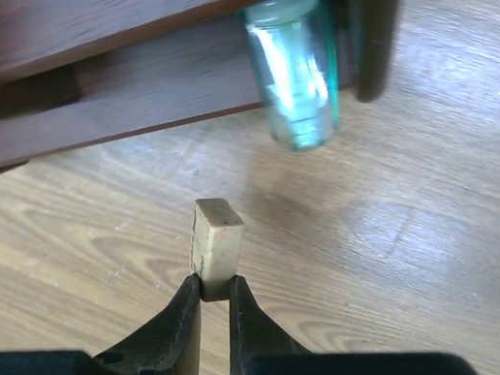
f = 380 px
Quick question, how long is the tan eraser? Use centimetres.
Answer: The longest visible dimension of the tan eraser is 4 centimeters.
Pick the nearer of the small blue bottle and the tan eraser.
Answer: For the small blue bottle versus the tan eraser, closer to the camera is the small blue bottle.
Give the 3D distance separating the tan eraser at pixel 217,225 and the small blue bottle at pixel 291,31. Use centimetres.
Answer: Measured point to point, the tan eraser at pixel 217,225 and the small blue bottle at pixel 291,31 are 6 centimeters apart.
